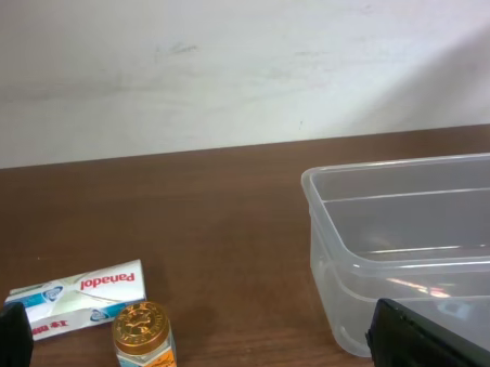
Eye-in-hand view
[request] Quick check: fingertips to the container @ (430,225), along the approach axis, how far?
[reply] 209mm
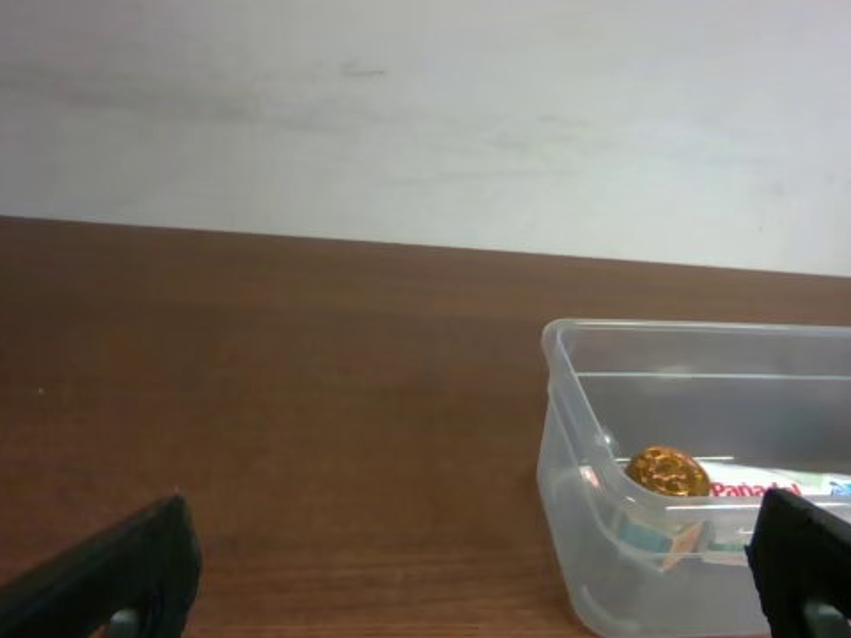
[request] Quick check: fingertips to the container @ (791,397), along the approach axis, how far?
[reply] 234mm
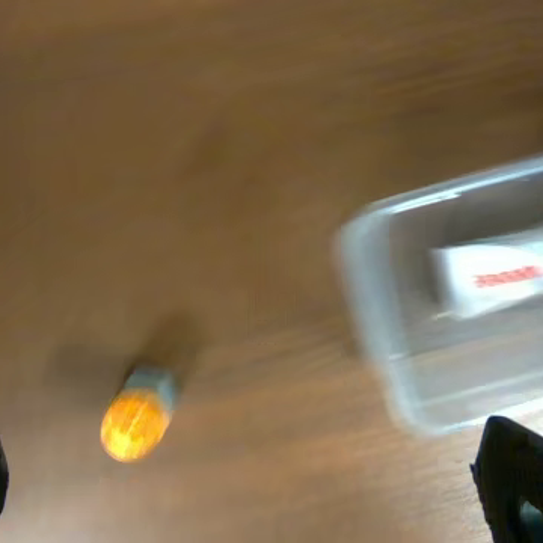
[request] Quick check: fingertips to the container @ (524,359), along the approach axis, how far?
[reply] 232mm
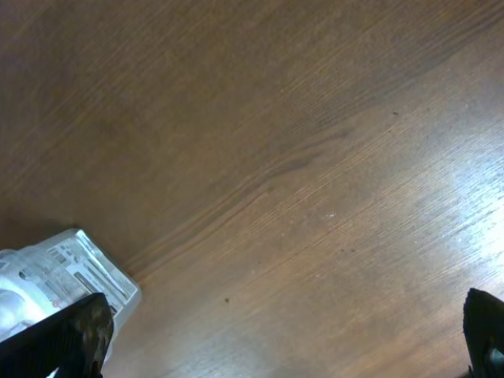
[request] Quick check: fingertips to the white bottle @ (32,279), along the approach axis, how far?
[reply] 160mm
